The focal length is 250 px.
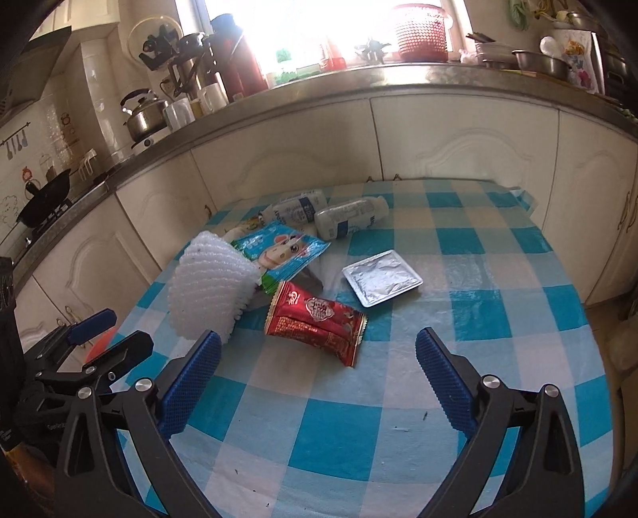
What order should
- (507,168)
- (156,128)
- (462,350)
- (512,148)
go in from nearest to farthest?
(462,350)
(512,148)
(507,168)
(156,128)

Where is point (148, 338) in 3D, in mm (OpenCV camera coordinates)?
(-109, 47, 123)

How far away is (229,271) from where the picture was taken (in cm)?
19.1

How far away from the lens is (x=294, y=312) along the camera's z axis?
0.613 feet

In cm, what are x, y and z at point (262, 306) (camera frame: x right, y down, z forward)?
(-6.2, 4.5, 25.4)

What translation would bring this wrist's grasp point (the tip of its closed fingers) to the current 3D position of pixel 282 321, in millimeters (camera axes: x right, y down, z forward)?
(-30, 7, 52)

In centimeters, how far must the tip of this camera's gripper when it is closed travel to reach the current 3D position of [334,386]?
7.0

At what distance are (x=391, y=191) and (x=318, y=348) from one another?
12.08 inches

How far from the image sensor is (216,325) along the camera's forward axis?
18.3cm

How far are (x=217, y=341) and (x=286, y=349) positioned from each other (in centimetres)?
10.7

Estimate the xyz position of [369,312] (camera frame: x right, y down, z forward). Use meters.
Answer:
(0.045, 0.044, 0.218)

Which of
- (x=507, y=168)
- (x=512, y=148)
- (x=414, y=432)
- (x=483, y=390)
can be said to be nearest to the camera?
(x=483, y=390)

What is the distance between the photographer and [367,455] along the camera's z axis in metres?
0.122

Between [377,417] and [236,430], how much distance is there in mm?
108

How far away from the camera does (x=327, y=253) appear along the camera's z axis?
30.0cm

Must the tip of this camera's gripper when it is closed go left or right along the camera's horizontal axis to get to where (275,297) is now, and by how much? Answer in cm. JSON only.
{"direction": "left", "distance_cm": 3.8}

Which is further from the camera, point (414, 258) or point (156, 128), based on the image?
point (156, 128)

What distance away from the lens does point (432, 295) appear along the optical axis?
8.44 inches

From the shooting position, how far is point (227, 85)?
2.120 ft

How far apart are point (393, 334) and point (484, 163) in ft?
1.302

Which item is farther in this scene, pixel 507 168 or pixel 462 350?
pixel 507 168

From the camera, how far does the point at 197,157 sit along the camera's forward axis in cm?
47.7

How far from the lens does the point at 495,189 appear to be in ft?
1.123

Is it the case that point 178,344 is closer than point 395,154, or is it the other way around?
point 178,344

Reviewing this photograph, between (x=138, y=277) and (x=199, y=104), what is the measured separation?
0.623m

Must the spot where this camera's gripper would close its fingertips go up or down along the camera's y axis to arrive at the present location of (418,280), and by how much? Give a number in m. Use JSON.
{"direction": "up", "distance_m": 0.021}

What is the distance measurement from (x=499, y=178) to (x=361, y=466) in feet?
1.694
